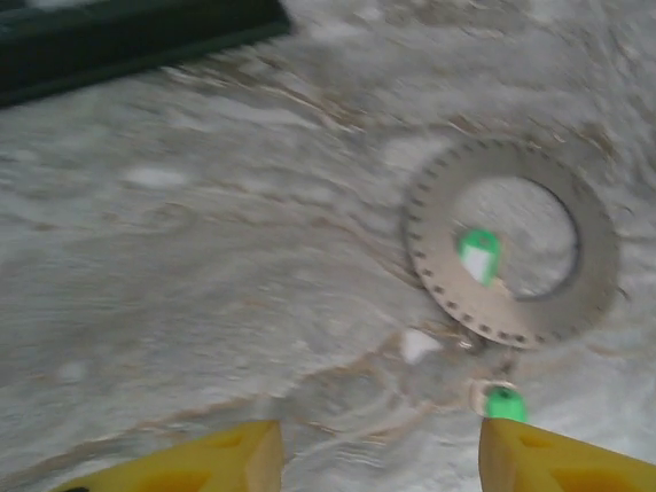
From the fingertips, the distance to the grey metal disc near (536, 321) comes to 20 centimetres.
